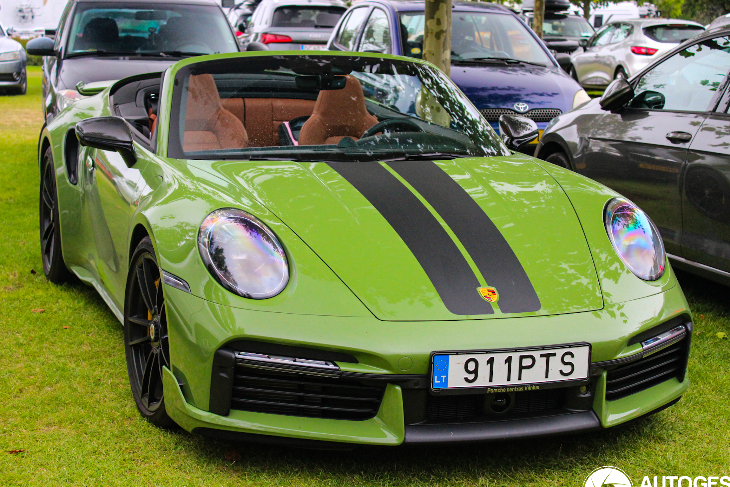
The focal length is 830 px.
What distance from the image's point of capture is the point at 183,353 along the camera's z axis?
8.27 ft

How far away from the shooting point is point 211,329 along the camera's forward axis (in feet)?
7.95

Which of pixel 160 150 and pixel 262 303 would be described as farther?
pixel 160 150

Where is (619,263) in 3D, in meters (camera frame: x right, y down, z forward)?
(0.86, 0.07, 2.80)

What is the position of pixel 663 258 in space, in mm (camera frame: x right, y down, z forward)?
(1054, 54, 2919)

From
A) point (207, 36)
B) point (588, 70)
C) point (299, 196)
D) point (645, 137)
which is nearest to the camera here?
point (299, 196)

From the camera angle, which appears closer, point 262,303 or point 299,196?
point 262,303

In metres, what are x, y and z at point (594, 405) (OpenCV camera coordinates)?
(0.70, 0.49, 2.52)

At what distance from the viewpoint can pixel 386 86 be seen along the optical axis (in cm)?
393

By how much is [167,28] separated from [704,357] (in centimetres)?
572

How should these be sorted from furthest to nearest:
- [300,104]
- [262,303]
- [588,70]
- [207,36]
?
1. [588,70]
2. [207,36]
3. [300,104]
4. [262,303]

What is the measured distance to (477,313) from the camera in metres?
2.47

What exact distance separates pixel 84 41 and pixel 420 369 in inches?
237

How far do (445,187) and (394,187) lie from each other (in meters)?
0.20

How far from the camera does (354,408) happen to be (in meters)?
2.44

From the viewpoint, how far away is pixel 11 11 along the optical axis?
34.3 meters

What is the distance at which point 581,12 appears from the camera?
130 feet

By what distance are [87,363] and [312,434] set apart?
1445 mm

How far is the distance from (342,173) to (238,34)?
15948 mm

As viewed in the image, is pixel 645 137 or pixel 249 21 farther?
pixel 249 21

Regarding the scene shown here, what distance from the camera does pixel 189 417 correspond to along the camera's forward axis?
251 centimetres

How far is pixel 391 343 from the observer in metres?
2.36

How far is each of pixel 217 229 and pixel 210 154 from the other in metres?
0.68
